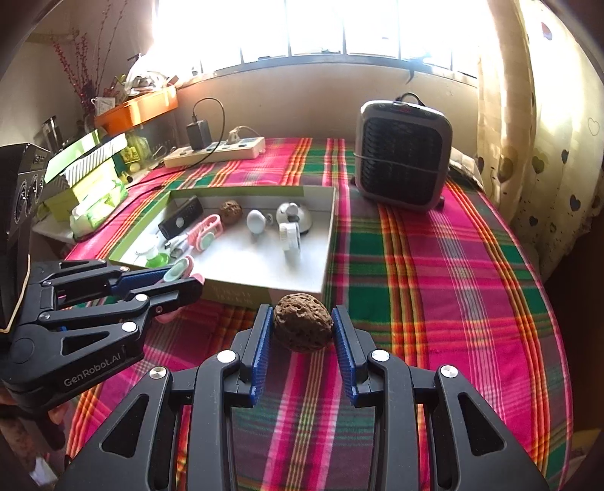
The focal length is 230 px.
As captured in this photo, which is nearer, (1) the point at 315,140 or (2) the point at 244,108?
(1) the point at 315,140

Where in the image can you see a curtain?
(547, 150)

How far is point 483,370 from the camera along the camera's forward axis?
12.3 cm

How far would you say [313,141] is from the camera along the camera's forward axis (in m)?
0.487

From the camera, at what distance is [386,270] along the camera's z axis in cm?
20.7

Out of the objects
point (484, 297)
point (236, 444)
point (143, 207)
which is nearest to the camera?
point (236, 444)

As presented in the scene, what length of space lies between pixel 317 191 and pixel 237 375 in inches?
8.71

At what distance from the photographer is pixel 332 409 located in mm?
127

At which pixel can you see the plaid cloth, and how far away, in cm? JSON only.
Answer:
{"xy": [433, 286], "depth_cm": 18.8}

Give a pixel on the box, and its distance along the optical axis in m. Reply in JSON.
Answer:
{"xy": [264, 292], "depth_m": 0.164}

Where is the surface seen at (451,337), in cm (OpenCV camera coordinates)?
(12.3, 6.8, 15.1)

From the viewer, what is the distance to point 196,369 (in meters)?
0.073

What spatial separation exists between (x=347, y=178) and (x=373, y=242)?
15.1 cm

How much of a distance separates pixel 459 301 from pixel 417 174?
0.144 meters

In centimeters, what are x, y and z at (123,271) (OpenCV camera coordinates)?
(-12.1, 1.2, 12.5)

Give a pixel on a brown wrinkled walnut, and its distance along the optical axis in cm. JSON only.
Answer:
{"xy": [302, 326], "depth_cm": 10.0}

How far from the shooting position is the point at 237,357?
0.077 m

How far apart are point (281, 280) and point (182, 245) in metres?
0.128

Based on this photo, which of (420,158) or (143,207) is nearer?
(420,158)

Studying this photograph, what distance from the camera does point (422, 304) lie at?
0.177m

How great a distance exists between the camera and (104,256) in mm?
259
